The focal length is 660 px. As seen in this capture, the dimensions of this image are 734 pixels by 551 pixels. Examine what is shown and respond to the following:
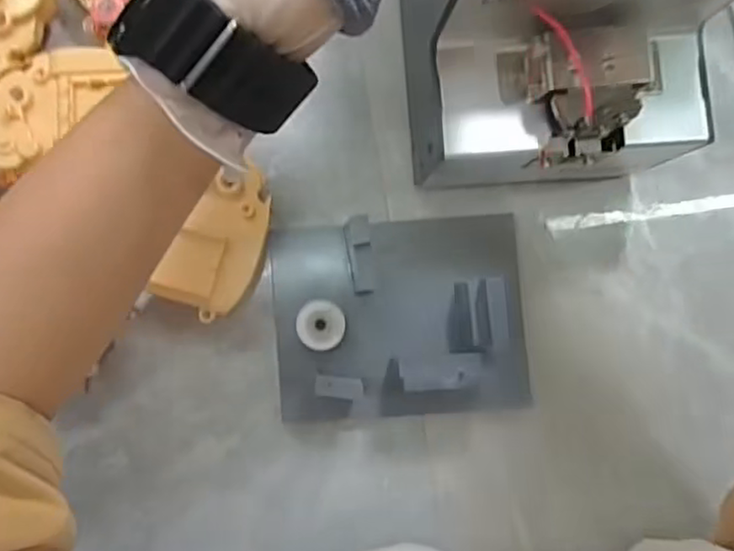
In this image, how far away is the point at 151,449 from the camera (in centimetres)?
37.0

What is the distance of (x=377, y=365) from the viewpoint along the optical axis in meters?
0.371

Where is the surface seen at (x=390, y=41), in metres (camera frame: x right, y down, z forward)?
(0.014, -0.138, 0.388)

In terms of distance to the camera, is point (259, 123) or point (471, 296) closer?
point (259, 123)

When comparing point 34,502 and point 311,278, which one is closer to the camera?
point 34,502

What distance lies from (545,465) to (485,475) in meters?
0.033

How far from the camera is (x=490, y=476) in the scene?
15.22 inches

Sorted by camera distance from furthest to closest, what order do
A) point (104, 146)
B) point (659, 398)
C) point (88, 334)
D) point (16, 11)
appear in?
point (659, 398)
point (16, 11)
point (88, 334)
point (104, 146)

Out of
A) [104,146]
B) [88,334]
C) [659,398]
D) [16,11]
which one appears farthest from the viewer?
[659,398]

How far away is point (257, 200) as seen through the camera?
0.355m

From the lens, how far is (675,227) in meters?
0.401

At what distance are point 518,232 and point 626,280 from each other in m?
0.069

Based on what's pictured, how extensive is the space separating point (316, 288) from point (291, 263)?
2.0cm

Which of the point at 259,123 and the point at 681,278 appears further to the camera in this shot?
the point at 681,278

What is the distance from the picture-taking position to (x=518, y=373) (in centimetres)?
38.1

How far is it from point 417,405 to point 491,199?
12.5 cm

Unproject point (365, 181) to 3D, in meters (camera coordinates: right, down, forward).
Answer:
(-0.002, -0.055, 0.389)

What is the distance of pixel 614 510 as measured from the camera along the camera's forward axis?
15.26 inches

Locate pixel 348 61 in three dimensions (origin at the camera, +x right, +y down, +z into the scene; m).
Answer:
(-0.011, -0.127, 0.388)

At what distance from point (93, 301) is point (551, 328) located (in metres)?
0.273

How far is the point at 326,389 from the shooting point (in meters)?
0.341

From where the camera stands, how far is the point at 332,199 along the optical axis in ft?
1.259

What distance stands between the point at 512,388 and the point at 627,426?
0.226 feet
